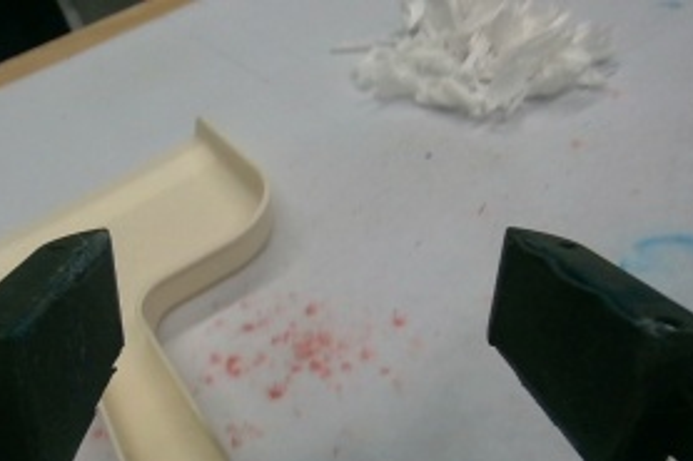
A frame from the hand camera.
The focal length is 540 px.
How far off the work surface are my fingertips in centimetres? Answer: 8.1 cm
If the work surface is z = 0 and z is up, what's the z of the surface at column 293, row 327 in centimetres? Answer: 0.0 cm
